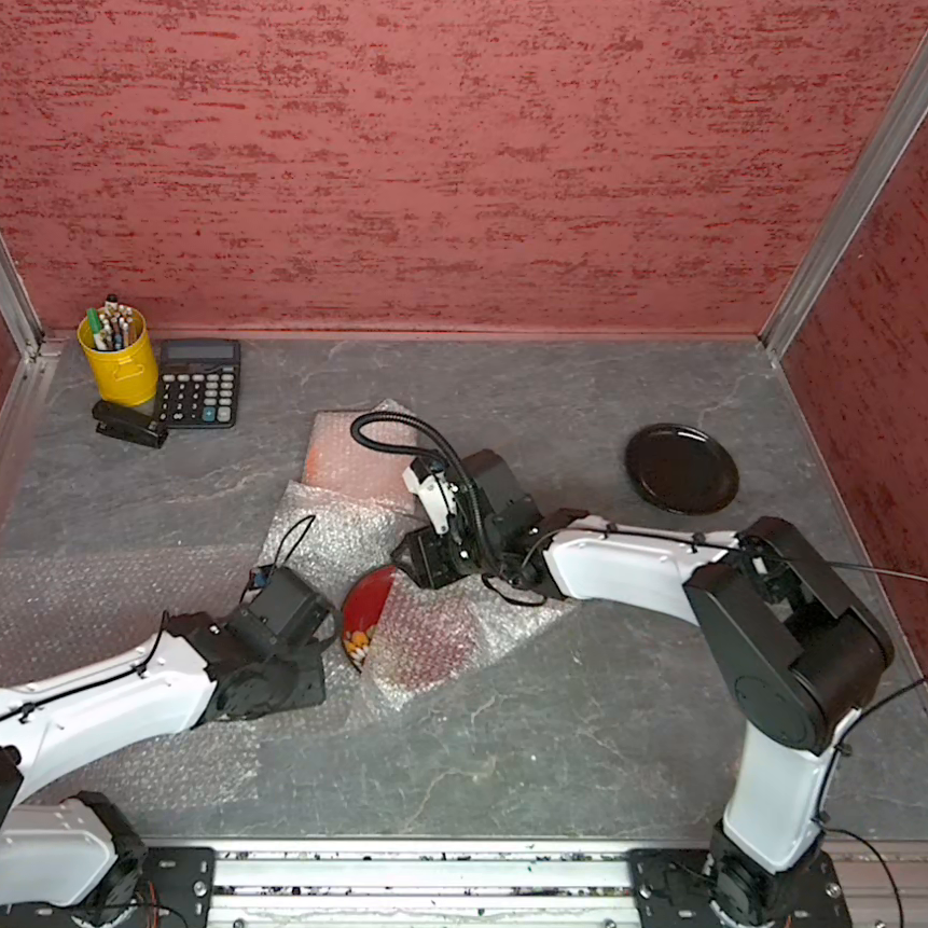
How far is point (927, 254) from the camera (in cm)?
94.8
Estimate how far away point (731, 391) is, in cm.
117.5
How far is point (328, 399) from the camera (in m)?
1.16
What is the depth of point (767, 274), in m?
1.18
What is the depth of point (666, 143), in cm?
100.1
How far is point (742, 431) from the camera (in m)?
1.13
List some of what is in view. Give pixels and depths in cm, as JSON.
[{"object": "black dinner plate", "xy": [664, 461], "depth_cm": 107.8}, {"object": "black stapler", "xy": [129, 424], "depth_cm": 108.9}, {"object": "pens in cup", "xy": [113, 326], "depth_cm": 101.4}, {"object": "yellow pen cup", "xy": [119, 347], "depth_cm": 105.3}, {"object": "black calculator", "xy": [199, 378], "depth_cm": 114.5}]
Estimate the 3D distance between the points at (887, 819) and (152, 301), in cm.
113.9
